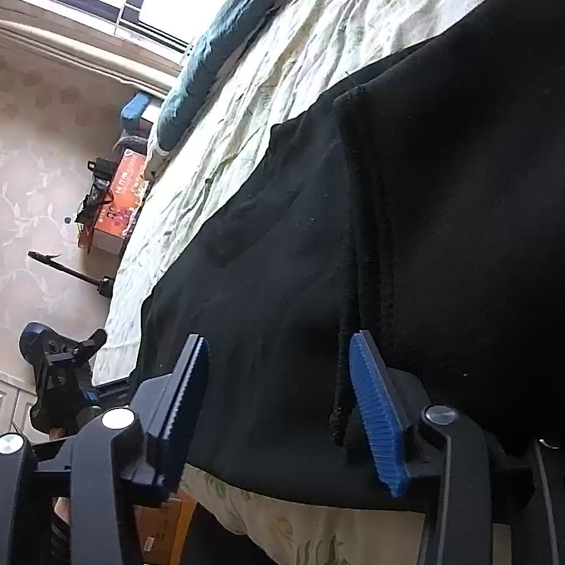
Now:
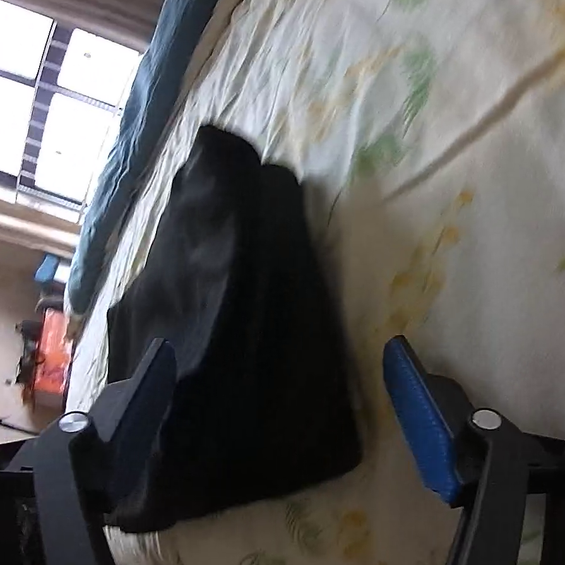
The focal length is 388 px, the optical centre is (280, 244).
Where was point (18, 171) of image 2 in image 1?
[122, 3]
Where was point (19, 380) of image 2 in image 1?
[80, 219]
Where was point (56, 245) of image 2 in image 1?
[151, 83]
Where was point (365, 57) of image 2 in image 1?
out of view
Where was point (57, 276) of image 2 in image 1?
[146, 115]
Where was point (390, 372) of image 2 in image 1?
on the gripper
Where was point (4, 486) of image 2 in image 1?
on the gripper
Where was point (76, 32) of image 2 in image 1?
out of view
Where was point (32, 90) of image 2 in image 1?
out of view
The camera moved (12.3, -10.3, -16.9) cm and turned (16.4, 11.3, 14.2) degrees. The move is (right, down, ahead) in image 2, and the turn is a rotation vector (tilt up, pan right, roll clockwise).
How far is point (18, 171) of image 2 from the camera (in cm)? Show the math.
Match in image 1: (122, 3)
Lens distortion: too large to triangulate
Estimated depth ≈ 191.1 cm
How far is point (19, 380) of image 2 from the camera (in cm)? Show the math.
Match in image 1: (80, 219)
Lens distortion: too large to triangulate
Estimated depth ≈ 180.0 cm
